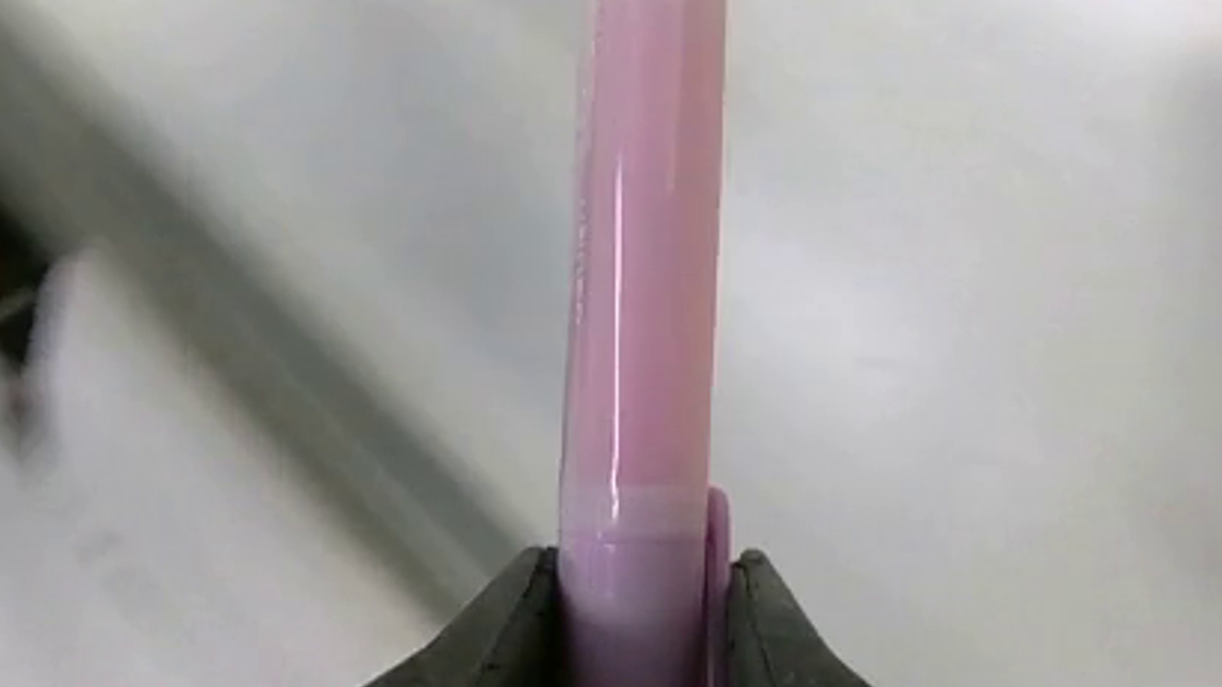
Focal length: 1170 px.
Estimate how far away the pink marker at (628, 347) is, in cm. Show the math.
True span ~ 1.6 cm
Edge pixels: (571, 345), (710, 350)
Span in pixels = sqrt((710 - 571)**2 + (350 - 345)**2) = 139 px
Depth = focal length * true span / span in pixels = 1170 * 1.6 / 139 = 13.5 cm
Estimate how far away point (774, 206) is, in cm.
31.9
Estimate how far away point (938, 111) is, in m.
0.287
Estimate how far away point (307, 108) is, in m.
0.416
